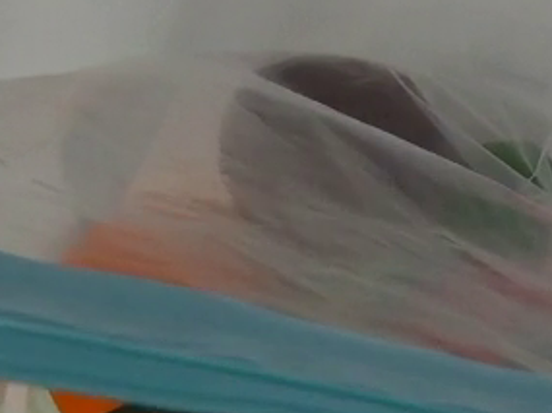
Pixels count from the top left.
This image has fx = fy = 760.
Question: Along the viewing direction, how far away is point <144, 2> in m?
Answer: 0.329

Question: Can you estimate how far point <551, 198> is from point <144, 2> in m?
Answer: 0.184

Question: In terms of distance to the camera, which is greater: point <551, 198> or point <41, 4>?
Answer: point <41, 4>

Question: need distance point <438, 2> to point <430, 41>
Use m.
Answer: 0.015

Question: Please tell me the depth of point <430, 41> as seen from the camera. Use m.
Answer: 0.289

